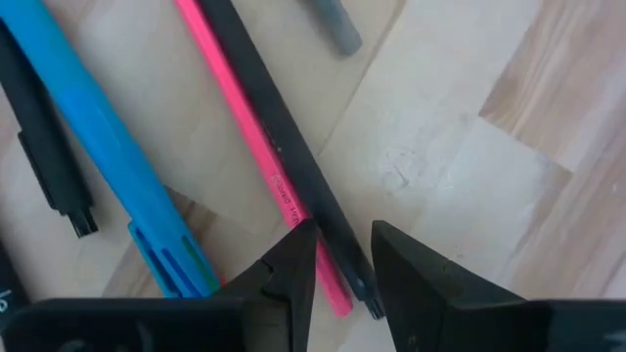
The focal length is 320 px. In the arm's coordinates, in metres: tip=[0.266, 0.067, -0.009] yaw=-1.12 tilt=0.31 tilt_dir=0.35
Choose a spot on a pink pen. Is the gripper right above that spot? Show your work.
Pink pen: at (291, 208)
Where the gripper would land: (343, 230)
Gap right in the image: about -0.018 m
Gap up in the image: about 0.008 m
Image right, in the arm's axes = (cos(yaw), sin(yaw)) = (cos(-1.12), sin(-1.12)) = (0.436, -0.900)
Image up, in the arm's axes = (-sin(yaw), cos(yaw)) = (0.900, 0.436)
Move = gap right * image right + gap up * image up = -0.018 * (0.436, -0.900) + 0.008 * (0.900, 0.436) = (-0.001, 0.020) m
Target = tip + move = (0.266, 0.067) + (-0.001, 0.020) = (0.265, 0.087) m
Length of the move = sqrt((-0.001)^2 + 0.020^2) = 0.02002 m
Lined up (within 0.02 m)? 0.02002 >= 0.02, so no
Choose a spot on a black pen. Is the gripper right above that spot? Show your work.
Black pen: at (42, 138)
Where the gripper would land: (343, 230)
Gap right in the image: about -0.103 m
Gap up in the image: about 0.032 m
Image right, in the arm's axes = (cos(yaw), sin(yaw)) = (cos(-1.12), sin(-1.12)) = (0.436, -0.900)
Image up, in the arm's axes = (-sin(yaw), cos(yaw)) = (0.900, 0.436)
Move = gap right * image right + gap up * image up = -0.103 * (0.436, -0.900) + 0.032 * (0.900, 0.436) = (-0.016, 0.107) m
Target = tip + move = (0.266, 0.067) + (-0.016, 0.107) = (0.250, 0.174) m
Length of the move = sqrt((-0.016)^2 + 0.107^2) = 0.108 m
Lined up (within 0.02 m)? 0.108 >= 0.02, so no
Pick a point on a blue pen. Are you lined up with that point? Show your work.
Blue pen: at (168, 245)
Where the gripper would land: (343, 230)
Gap right in the image: about -0.060 m
Gap up in the image: about -0.004 m
Image right, in the arm's axes = (cos(yaw), sin(yaw)) = (cos(-1.12), sin(-1.12)) = (0.436, -0.900)
Image up, in the arm's axes = (-sin(yaw), cos(yaw)) = (0.900, 0.436)
Move = gap right * image right + gap up * image up = -0.060 * (0.436, -0.900) + (-0.004) * (0.900, 0.436) = (-0.030, 0.052) m
Target = tip + move = (0.266, 0.067) + (-0.030, 0.052) = (0.236, 0.119) m
Length of the move = sqrt((-0.030)^2 + 0.052^2) = 0.060 m
Lined up (within 0.02 m)? 0.060 >= 0.02, so no
